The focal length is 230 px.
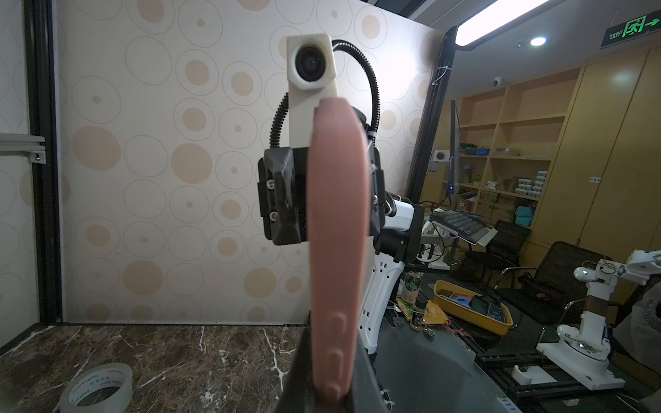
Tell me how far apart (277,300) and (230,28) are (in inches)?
30.09

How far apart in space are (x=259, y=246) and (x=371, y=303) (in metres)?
0.402

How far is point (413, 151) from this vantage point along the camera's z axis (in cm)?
78.8

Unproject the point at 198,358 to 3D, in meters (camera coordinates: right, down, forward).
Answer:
(-0.318, 0.351, 0.571)

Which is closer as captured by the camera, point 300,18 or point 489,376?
point 300,18

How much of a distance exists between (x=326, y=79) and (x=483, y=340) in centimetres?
133.9

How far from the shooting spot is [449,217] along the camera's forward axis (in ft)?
2.582

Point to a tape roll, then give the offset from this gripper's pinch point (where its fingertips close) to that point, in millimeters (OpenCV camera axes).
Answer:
(96,388), offset (-461, 289, 366)

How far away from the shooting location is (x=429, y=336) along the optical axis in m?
0.808

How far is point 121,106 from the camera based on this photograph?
1.937 feet

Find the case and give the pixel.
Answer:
(337,214)

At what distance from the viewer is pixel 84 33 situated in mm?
550

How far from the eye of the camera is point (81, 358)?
51.9cm

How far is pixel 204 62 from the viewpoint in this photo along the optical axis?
610mm

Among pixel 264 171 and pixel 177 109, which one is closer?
pixel 264 171

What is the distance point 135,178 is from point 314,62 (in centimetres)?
69.3

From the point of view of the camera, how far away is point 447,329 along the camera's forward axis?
0.865 m

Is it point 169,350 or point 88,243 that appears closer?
point 169,350

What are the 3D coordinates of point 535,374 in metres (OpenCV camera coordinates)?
(0.644, 0.486, 0.714)
